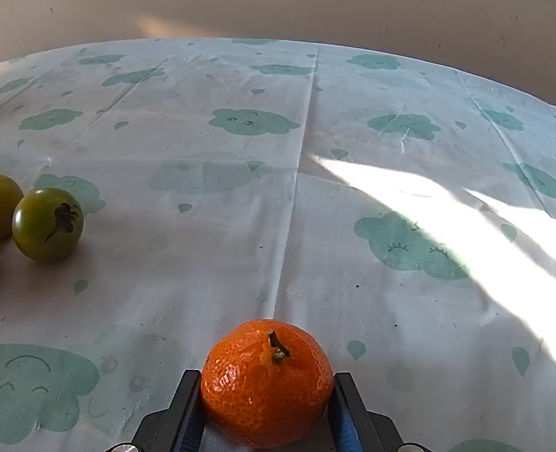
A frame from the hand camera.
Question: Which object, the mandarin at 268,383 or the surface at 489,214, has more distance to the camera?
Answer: Probably the surface at 489,214.

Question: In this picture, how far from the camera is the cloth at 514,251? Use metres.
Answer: That's 0.183 metres.

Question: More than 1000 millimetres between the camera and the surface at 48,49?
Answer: nope

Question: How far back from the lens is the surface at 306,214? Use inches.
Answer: Estimated at 7.6 inches.

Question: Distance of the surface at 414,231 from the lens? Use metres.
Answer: Around 0.188 metres.

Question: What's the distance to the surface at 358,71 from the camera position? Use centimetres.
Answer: 38.4 centimetres, roughly.

